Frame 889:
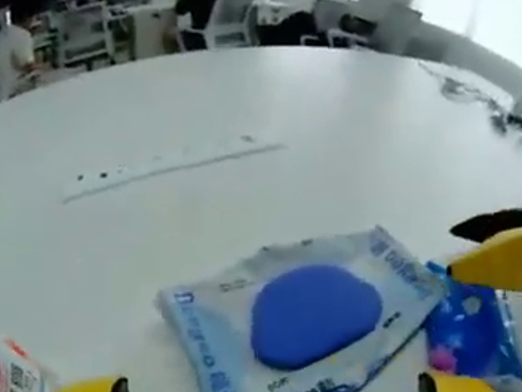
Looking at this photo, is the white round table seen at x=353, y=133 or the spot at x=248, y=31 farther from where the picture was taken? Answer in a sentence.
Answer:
Comparing the white round table seen at x=353, y=133 with the spot at x=248, y=31, the object at greater depth is the spot at x=248, y=31.
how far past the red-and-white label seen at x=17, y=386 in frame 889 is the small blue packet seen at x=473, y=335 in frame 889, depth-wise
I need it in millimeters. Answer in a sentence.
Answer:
The depth of the small blue packet seen at x=473, y=335 in frame 889 minus the depth of the red-and-white label seen at x=17, y=386 in frame 889 comes out to 107 millimeters.
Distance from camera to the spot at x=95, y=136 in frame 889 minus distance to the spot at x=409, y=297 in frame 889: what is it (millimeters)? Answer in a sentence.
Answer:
Along the optical axis, the spot at x=95, y=136 in frame 889 is offset behind the spot at x=409, y=297 in frame 889 by 212 millimeters.
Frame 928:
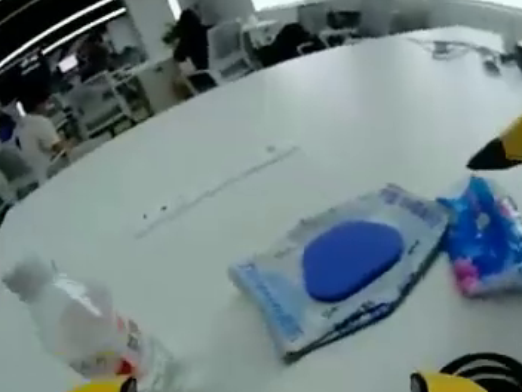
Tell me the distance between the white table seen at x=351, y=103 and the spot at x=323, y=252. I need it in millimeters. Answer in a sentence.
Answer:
The estimated distance from the spot at x=323, y=252 to the white table seen at x=351, y=103 is 424 millimeters.
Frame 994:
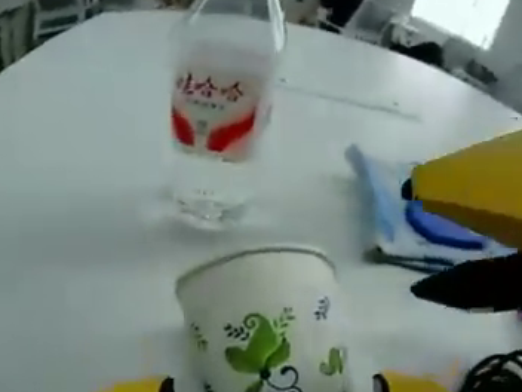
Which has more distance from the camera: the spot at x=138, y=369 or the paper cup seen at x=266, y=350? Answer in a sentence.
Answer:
Looking at the paper cup seen at x=266, y=350 and the spot at x=138, y=369, the one further back is the spot at x=138, y=369.
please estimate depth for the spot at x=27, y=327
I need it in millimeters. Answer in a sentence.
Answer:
Along the camera's viewing axis, the spot at x=27, y=327 is 130 millimeters out.
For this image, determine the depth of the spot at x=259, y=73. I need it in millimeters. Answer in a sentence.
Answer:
The camera sees the spot at x=259, y=73 at a depth of 139 millimeters.
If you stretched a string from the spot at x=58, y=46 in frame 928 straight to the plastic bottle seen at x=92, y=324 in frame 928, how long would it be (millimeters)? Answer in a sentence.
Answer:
Going straight from the spot at x=58, y=46 in frame 928 to the plastic bottle seen at x=92, y=324 in frame 928 covers 5734 millimeters.
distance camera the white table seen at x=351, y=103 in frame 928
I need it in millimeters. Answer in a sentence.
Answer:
The white table seen at x=351, y=103 in frame 928 has a depth from the camera of 614 millimeters.
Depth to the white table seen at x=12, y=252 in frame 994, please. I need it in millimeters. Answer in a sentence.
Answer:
From where the picture was taken, the white table seen at x=12, y=252 in frame 994 is about 162 millimeters away.
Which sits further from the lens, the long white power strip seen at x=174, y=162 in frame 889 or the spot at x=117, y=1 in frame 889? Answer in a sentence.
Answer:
Measured from the camera, the farther of the spot at x=117, y=1 in frame 889 and the long white power strip seen at x=174, y=162 in frame 889 is the spot at x=117, y=1 in frame 889.
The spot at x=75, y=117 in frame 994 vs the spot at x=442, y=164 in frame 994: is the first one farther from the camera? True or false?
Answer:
True.
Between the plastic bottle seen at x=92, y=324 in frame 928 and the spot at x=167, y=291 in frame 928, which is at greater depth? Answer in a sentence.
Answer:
Of the pair the plastic bottle seen at x=92, y=324 in frame 928 and the spot at x=167, y=291 in frame 928, the one farther out is the spot at x=167, y=291 in frame 928.
